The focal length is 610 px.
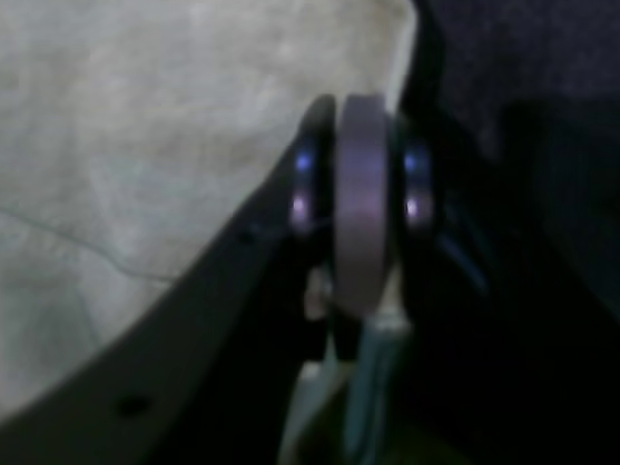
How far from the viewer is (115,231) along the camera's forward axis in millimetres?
145

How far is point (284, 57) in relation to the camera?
0.407 ft

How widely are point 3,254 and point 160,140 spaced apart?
0.055 m

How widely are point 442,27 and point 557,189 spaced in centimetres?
3.7

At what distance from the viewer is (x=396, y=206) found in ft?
0.312

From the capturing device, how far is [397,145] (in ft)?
0.319

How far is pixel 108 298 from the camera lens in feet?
0.491

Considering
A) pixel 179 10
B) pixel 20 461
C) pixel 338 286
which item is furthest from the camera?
pixel 179 10

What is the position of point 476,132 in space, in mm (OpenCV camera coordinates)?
(32, -19, 113)

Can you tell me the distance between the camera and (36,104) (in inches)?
5.81

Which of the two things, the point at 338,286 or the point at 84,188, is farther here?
the point at 84,188

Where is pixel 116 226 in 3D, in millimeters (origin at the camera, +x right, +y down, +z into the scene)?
(-43, -2, 144)

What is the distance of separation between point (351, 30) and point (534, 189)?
0.047 metres

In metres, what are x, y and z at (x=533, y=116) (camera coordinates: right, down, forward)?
(0.042, -0.022, 0.108)

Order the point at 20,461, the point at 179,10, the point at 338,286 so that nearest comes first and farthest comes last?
the point at 20,461
the point at 338,286
the point at 179,10

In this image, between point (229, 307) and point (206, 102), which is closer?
point (229, 307)

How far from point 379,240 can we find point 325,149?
1.8 centimetres

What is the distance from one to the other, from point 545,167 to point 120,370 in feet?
0.268

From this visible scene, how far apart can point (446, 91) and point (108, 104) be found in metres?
0.077

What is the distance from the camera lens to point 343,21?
0.118m

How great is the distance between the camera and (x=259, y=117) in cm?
12.5

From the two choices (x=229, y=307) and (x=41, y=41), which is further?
(x=41, y=41)

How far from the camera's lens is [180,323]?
0.237 ft
